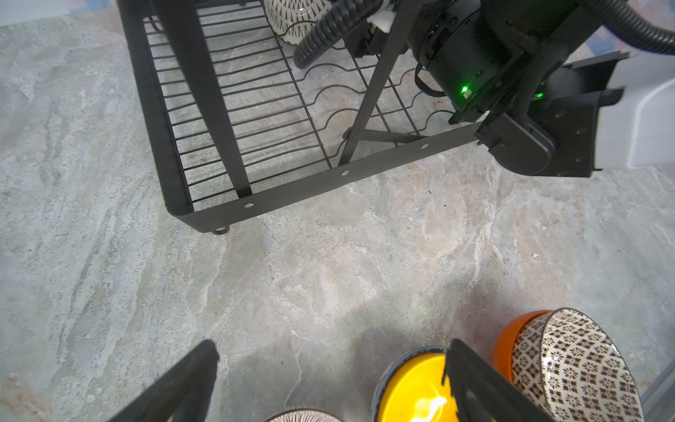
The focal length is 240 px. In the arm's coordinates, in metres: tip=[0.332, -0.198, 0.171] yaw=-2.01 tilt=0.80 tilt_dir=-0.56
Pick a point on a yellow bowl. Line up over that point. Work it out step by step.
Yellow bowl: pixel (411, 397)
Where the gripper would land: (310, 322)
Gap right in the image ≈ 0.080 m
Gap up in the image ≈ -0.051 m
Image right, in the arm's axes = (cos(yaw), sin(yaw)) = (cos(-2.01), sin(-2.01)) = (-0.425, -0.905)
Image up, in the arm's axes = (-sin(yaw), cos(yaw)) = (0.905, -0.425)
Move = gap right × image right + gap up × image up = 0.080 × (-0.425, -0.905) + (-0.051) × (0.905, -0.425) = (-0.080, -0.051) m
New position = tip + move = (0.332, -0.198) + (-0.080, -0.051) = (0.252, -0.249) m
Length of the move = √((-0.080)² + (-0.051)²) = 0.095 m
Lined up to begin with (within 0.02 m)? 0.095 ≥ 0.02, so no
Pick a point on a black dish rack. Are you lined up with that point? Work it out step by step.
Black dish rack: pixel (268, 154)
Where the gripper would land: (310, 322)
Gap right in the image ≈ -0.055 m
Gap up in the image ≈ 0.178 m
Image right, in the arm's axes = (cos(yaw), sin(yaw)) = (cos(-2.01), sin(-2.01)) = (-0.425, -0.905)
Image up, in the arm's axes = (-sin(yaw), cos(yaw)) = (0.905, -0.425)
Move = gap right × image right + gap up × image up = -0.055 × (-0.425, -0.905) + 0.178 × (0.905, -0.425) = (0.184, -0.026) m
New position = tip + move = (0.332, -0.198) + (0.184, -0.026) = (0.516, -0.224) m
Length of the move = √(0.184² + (-0.026)²) = 0.186 m
Lined up (within 0.02 m)? 0.186 ≥ 0.02, so no
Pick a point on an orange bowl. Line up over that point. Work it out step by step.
Orange bowl: pixel (502, 352)
Where the gripper would land: (310, 322)
Gap right in the image ≈ 0.180 m
Gap up in the image ≈ -0.025 m
Image right, in the arm's axes = (cos(yaw), sin(yaw)) = (cos(-2.01), sin(-2.01)) = (-0.425, -0.905)
Image up, in the arm's axes = (-sin(yaw), cos(yaw)) = (0.905, -0.425)
Move = gap right × image right + gap up × image up = 0.180 × (-0.425, -0.905) + (-0.025) × (0.905, -0.425) = (-0.099, -0.152) m
New position = tip + move = (0.332, -0.198) + (-0.099, -0.152) = (0.233, -0.350) m
Length of the move = √((-0.099)² + (-0.152)²) = 0.181 m
Lined up to begin with (within 0.02 m)? 0.181 ≥ 0.02, so no
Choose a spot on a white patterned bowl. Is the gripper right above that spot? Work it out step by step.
White patterned bowl: pixel (570, 372)
Where the gripper would land: (310, 322)
Gap right in the image ≈ 0.261 m
Gap up in the image ≈ -0.046 m
Image right, in the arm's axes = (cos(yaw), sin(yaw)) = (cos(-2.01), sin(-2.01)) = (-0.425, -0.905)
Image up, in the arm's axes = (-sin(yaw), cos(yaw)) = (0.905, -0.425)
Move = gap right × image right + gap up × image up = 0.261 × (-0.425, -0.905) + (-0.046) × (0.905, -0.425) = (-0.153, -0.217) m
New position = tip + move = (0.332, -0.198) + (-0.153, -0.217) = (0.179, -0.415) m
Length of the move = √((-0.153)² + (-0.217)²) = 0.266 m
Lined up (within 0.02 m)? 0.266 ≥ 0.02, so no
